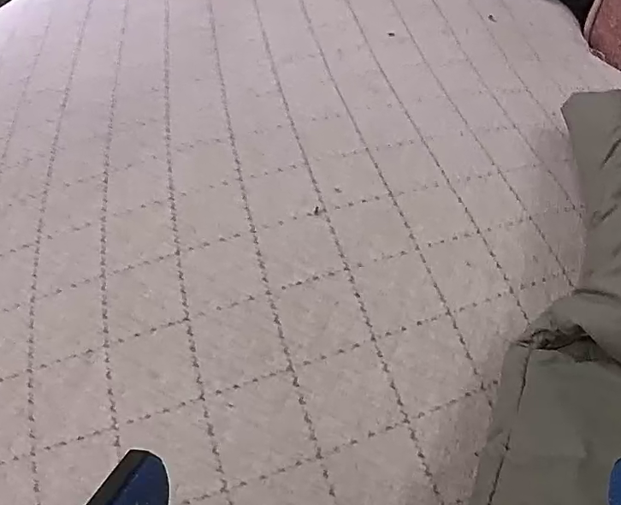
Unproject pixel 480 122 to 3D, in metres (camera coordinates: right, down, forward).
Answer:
(0.102, -0.082, 0.306)

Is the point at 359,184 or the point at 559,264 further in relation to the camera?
the point at 359,184

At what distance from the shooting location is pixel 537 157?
29.0cm

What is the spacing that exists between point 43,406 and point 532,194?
25.8 centimetres

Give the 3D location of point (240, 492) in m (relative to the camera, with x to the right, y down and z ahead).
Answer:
(-0.025, 0.079, 0.163)

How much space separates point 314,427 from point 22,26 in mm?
437

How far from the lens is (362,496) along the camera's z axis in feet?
0.536

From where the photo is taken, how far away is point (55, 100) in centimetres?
31.5

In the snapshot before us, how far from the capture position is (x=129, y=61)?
342 mm

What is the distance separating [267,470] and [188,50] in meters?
0.291

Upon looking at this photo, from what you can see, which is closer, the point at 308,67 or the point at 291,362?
the point at 291,362

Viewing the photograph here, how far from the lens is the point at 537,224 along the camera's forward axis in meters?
0.252

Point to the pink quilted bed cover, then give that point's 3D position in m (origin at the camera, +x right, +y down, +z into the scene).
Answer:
(221,159), at (-0.047, -0.049, 0.273)

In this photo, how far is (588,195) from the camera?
23.6cm

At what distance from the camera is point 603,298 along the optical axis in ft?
0.566

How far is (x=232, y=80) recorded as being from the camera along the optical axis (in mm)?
323

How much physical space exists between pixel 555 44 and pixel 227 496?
0.426 metres

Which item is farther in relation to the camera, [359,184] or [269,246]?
[359,184]
